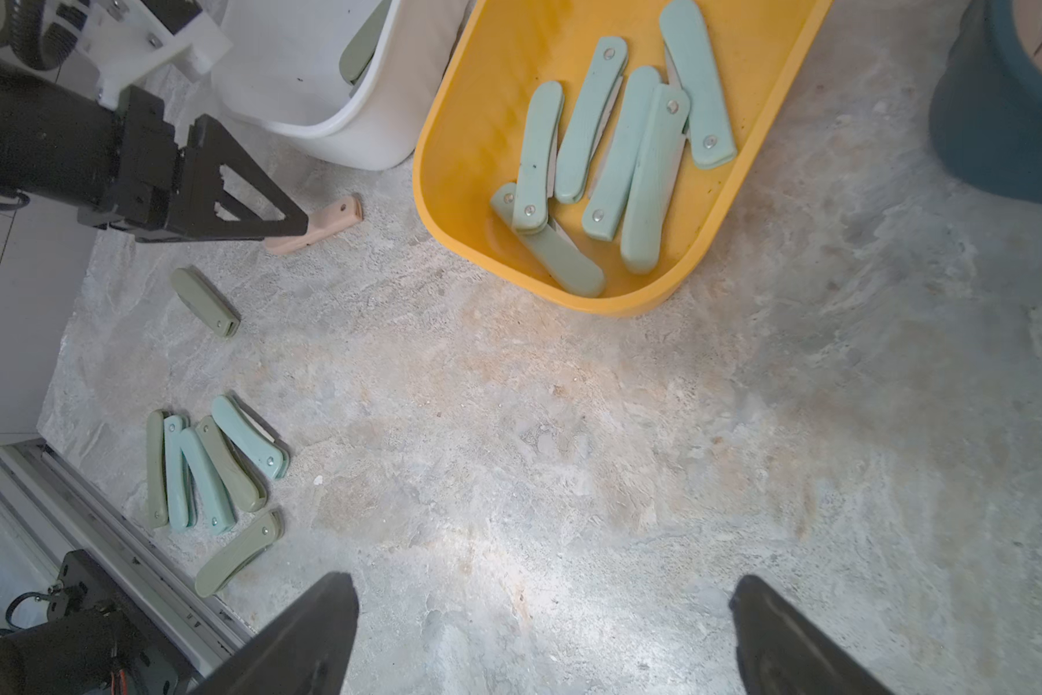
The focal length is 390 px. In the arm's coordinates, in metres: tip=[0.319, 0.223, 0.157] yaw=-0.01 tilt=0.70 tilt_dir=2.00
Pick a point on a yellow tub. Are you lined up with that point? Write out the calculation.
Yellow tub: at (527, 41)
Where the gripper would land if it went straight down: (624, 498)
Error right in the picture ≈ -0.047 m
Error up in the picture ≈ 0.263 m
Picture right, in the arm's axes = (cos(yaw), sin(yaw)) = (cos(-0.01), sin(-0.01)) = (1.000, -0.010)
Picture up, in the arm's axes = (-sin(yaw), cos(yaw)) = (0.010, 1.000)
Move = error right · picture right + error up · picture up = -0.047 · (1.000, -0.010) + 0.263 · (0.010, 1.000) = (-0.044, 0.263) m
Target = tip + move = (0.319, 0.223) + (-0.044, 0.263) = (0.275, 0.486) m
Distance to move = √((-0.044)² + 0.263²) = 0.267 m
Lined up (within 0.02 m)? 0.267 ≥ 0.02, so no
